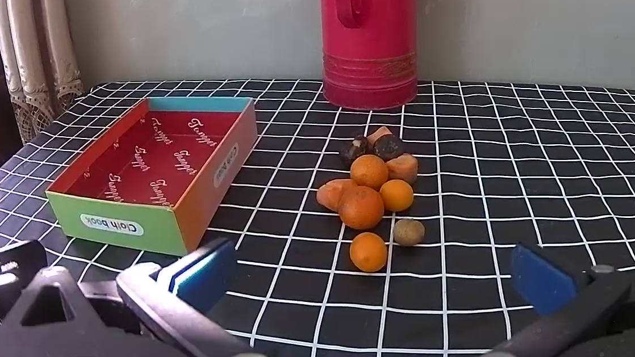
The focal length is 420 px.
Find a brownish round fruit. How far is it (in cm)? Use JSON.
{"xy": [362, 208], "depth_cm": 36.8}
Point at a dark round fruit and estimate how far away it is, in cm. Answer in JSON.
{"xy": [387, 146], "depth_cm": 46.8}
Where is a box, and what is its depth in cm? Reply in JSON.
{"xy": [150, 184], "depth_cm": 43.2}
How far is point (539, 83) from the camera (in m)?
0.710
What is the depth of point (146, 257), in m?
0.333
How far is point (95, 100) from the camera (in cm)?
65.6
